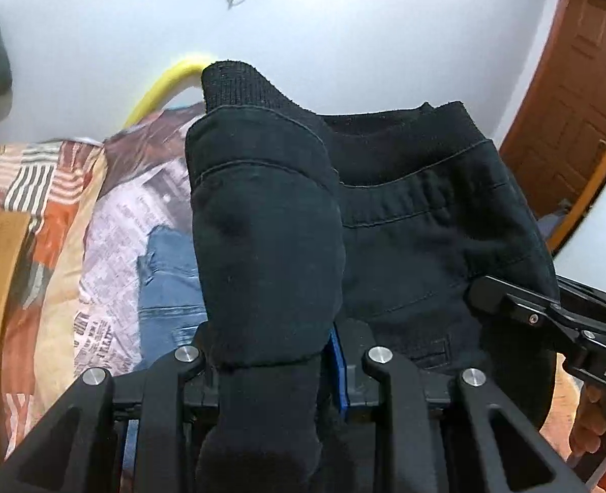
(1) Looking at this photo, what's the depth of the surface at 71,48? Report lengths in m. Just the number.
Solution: 0.774
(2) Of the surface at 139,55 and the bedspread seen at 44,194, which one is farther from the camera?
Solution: surface at 139,55
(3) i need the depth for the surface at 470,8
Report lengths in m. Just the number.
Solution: 1.157
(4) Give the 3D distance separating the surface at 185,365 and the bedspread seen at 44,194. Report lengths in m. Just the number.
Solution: 0.689
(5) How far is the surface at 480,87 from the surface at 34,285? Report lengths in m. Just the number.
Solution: 2.295
